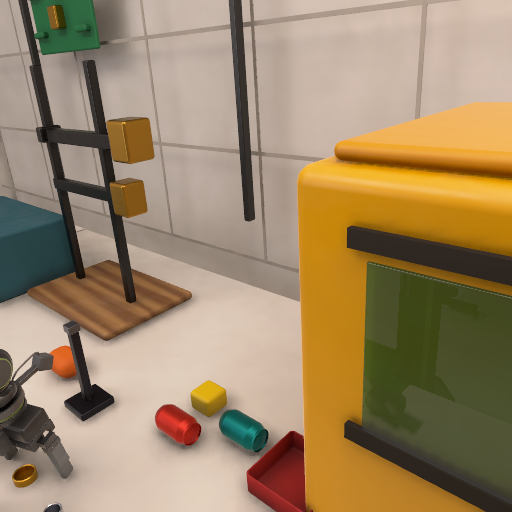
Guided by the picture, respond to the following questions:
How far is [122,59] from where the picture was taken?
182.8 centimetres

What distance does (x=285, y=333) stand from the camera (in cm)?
112.1

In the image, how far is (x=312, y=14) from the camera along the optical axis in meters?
1.16

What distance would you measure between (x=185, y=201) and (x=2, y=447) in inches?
49.54

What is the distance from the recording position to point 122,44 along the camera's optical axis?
70.83 inches

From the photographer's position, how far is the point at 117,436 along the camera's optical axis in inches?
33.08

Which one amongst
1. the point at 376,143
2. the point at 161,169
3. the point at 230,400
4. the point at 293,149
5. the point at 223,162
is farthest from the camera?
the point at 161,169

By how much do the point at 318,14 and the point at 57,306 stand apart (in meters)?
1.00

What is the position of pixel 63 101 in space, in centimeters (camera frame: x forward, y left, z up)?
(222.3, 89.9, 72.1)

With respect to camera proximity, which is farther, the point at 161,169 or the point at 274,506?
the point at 161,169

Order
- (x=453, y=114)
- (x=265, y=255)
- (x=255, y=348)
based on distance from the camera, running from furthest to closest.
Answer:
(x=265, y=255), (x=255, y=348), (x=453, y=114)

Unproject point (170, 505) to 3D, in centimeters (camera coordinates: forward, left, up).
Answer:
(70.2, 12.6, -36.8)

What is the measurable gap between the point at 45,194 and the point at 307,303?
2525mm

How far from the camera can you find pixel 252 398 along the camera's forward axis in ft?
3.00

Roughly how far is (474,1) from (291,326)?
805 mm

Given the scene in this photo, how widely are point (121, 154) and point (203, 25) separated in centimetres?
71.8

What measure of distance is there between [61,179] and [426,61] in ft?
3.19

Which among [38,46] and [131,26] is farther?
[38,46]

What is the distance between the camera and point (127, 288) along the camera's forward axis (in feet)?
4.06

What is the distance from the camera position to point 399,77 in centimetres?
114.2

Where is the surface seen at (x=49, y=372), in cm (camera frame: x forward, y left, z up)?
(103.2, 44.8, -25.3)

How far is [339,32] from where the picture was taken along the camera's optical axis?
1.21 meters
